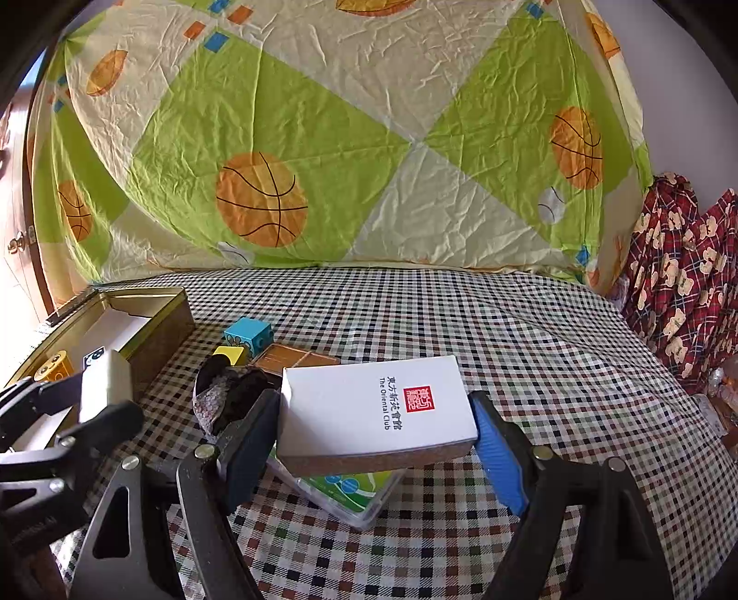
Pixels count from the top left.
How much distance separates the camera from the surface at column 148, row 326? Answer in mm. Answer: 215 millimetres
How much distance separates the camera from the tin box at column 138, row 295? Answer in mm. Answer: 297 millimetres
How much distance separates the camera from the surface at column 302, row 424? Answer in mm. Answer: 98 millimetres
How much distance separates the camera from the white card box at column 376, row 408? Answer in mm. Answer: 103 millimetres
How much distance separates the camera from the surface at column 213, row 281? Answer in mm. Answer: 429 millimetres
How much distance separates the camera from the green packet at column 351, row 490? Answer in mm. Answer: 127 millimetres
